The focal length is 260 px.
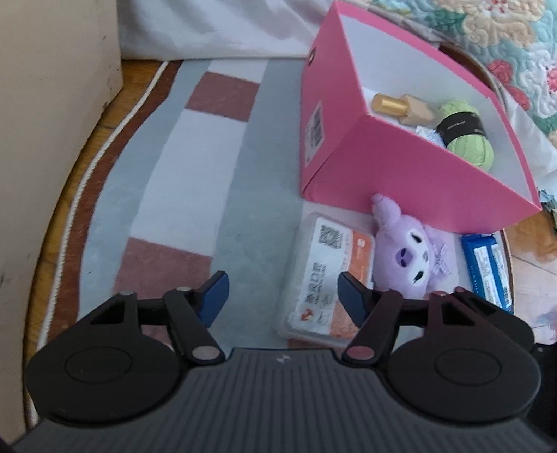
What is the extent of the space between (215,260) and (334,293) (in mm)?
87

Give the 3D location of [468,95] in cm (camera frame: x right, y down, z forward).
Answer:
(28.6, -19.4, 28.1)

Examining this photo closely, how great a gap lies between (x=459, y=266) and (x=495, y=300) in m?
0.07

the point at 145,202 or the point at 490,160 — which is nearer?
the point at 145,202

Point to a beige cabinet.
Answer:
(49,103)

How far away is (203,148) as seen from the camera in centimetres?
21.8

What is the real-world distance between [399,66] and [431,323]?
336 millimetres

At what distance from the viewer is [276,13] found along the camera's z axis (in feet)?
0.79

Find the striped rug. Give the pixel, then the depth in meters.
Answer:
(209, 174), 0.211 meters

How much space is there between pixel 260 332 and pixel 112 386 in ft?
0.46

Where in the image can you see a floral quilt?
(508, 40)

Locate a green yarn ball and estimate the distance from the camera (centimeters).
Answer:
(466, 139), 26.4 centimeters

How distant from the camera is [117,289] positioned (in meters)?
0.16

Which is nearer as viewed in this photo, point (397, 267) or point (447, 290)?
point (397, 267)

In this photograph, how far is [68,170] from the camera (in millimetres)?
167

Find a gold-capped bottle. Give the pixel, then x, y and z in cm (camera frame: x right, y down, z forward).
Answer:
(403, 107), at (16.4, -15.5, 29.3)

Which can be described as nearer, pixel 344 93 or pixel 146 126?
pixel 344 93

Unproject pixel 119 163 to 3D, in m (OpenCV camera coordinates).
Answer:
(-0.136, -0.052, 0.190)

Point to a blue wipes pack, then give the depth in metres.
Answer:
(487, 273), 0.250 metres

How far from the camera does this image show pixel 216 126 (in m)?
0.23

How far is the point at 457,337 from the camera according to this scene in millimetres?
56

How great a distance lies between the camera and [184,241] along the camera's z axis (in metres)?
0.18

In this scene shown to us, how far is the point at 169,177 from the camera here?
0.20 meters
